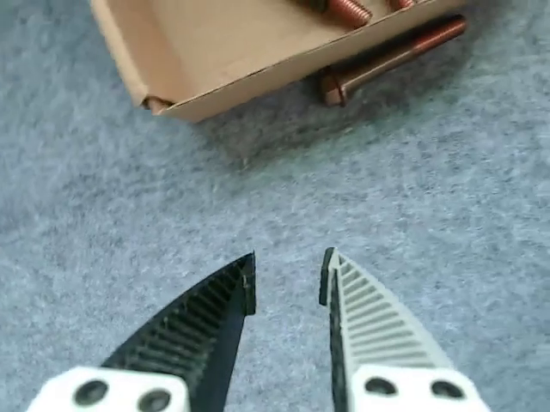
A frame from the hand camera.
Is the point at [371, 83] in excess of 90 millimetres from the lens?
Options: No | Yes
Yes
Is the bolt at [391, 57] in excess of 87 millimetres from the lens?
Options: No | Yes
Yes
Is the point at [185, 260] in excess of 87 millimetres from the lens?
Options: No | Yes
Yes
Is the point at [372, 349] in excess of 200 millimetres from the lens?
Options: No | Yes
No
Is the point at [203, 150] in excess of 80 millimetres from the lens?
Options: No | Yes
Yes
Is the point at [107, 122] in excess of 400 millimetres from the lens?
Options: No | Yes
No
